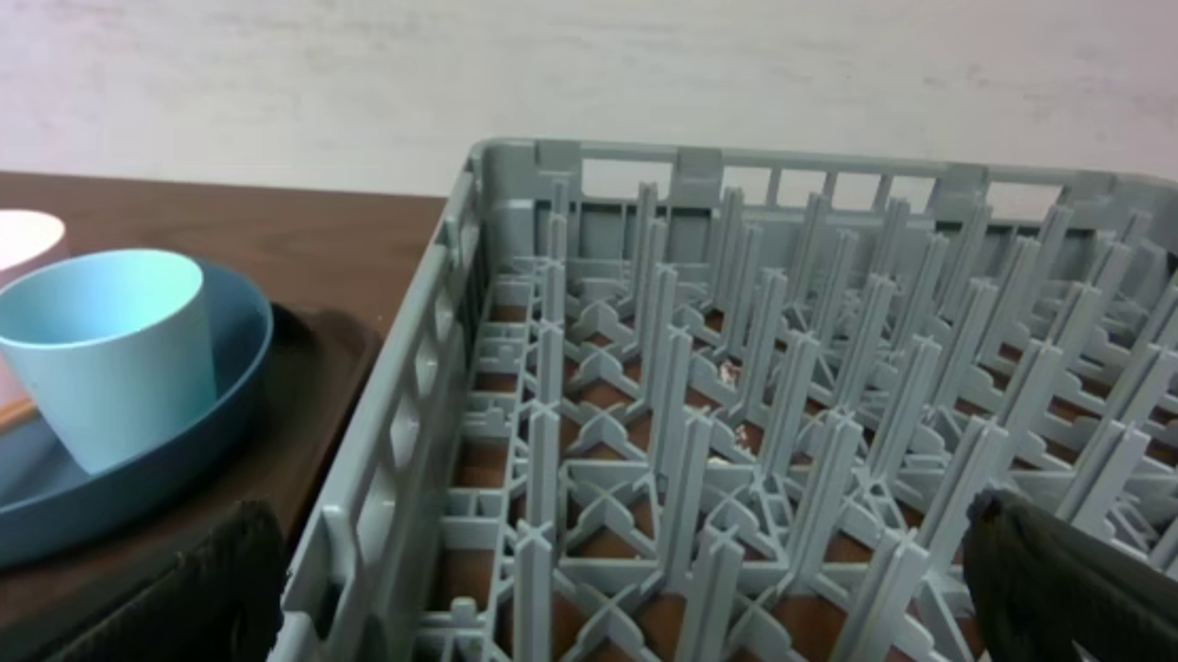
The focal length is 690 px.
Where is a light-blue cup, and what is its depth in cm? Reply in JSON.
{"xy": [141, 359], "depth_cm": 27.0}
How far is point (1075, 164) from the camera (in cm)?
58.9
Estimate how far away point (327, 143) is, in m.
0.588
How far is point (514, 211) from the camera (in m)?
0.320
